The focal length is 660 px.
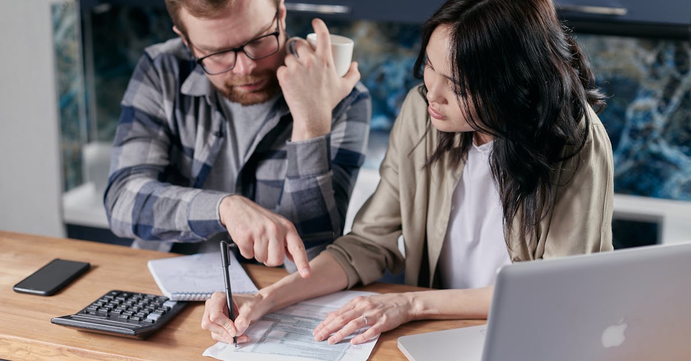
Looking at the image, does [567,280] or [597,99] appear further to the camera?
[597,99]

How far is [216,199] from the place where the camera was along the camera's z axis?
1358 millimetres

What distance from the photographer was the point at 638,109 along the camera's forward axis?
8.19 feet

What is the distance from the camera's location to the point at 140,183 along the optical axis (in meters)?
1.51

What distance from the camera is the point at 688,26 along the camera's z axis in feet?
7.03

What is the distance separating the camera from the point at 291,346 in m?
1.07

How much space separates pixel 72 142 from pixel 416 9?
4.89 ft

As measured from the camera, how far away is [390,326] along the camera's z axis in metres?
1.13

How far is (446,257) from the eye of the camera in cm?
145

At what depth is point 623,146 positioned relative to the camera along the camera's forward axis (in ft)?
8.36

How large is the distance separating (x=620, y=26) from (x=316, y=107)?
4.18 ft

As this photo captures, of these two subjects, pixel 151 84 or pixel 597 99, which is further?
pixel 151 84

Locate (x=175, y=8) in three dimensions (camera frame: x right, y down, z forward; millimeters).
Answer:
(-381, -384, 1479)

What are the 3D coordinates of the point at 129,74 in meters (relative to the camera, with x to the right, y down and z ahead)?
(-0.97, -0.47, 2.95)

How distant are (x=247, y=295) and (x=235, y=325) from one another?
115 millimetres

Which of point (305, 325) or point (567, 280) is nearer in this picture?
point (567, 280)

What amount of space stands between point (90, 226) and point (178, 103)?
1.39 metres

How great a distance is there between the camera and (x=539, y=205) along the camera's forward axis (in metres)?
1.23

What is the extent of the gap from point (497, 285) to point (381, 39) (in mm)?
2012

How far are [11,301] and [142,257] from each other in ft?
0.90

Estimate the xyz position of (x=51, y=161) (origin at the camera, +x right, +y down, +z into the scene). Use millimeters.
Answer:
(-1180, -76, 2652)

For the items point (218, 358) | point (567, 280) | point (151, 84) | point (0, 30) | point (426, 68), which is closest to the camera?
point (567, 280)

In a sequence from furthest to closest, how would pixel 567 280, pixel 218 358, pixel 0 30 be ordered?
pixel 0 30 > pixel 218 358 > pixel 567 280
